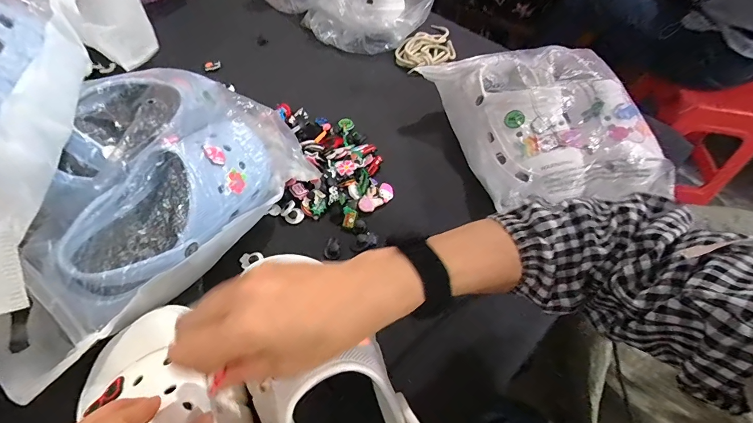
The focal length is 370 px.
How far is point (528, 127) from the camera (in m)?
0.48
